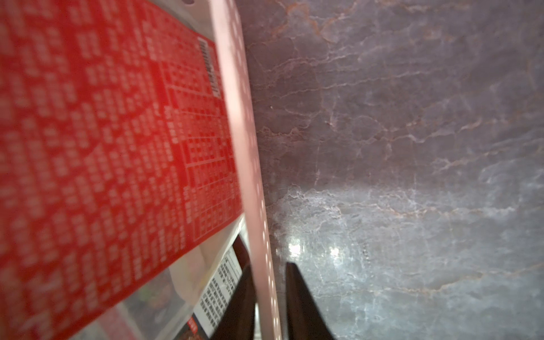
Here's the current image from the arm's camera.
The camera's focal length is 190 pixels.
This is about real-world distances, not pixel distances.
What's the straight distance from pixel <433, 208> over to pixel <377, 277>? 2.6 inches
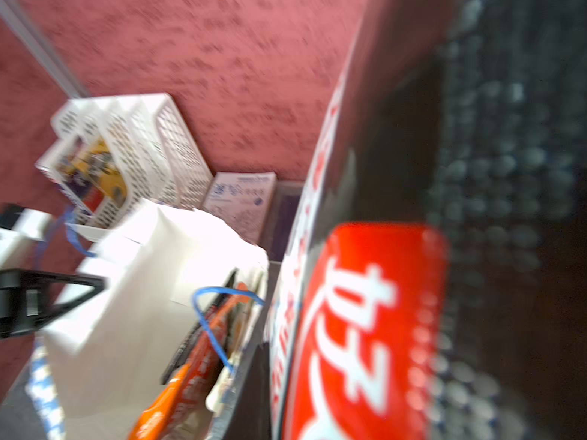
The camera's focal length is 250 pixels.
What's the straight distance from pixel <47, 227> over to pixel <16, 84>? 18.6 inches
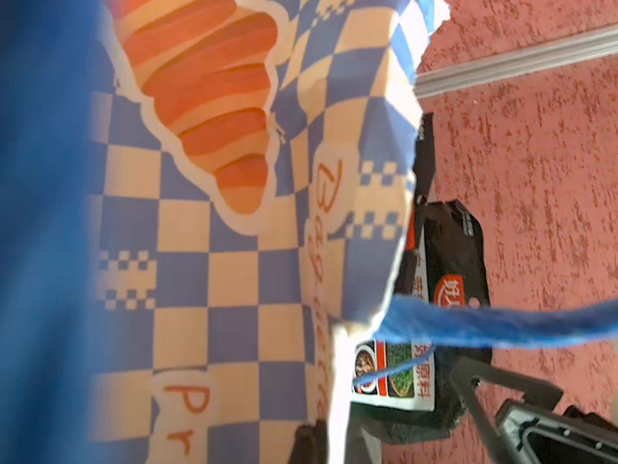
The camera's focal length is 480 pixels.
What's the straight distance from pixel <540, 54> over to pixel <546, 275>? 14.6 inches
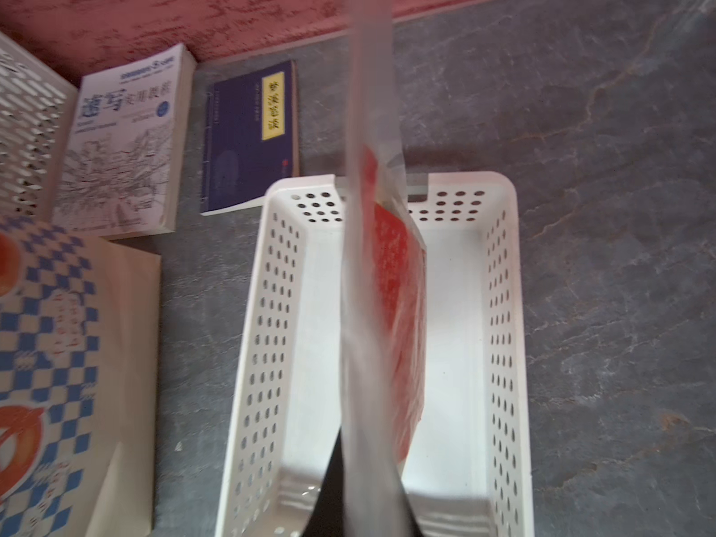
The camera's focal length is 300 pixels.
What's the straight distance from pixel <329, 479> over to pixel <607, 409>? 11.5 inches
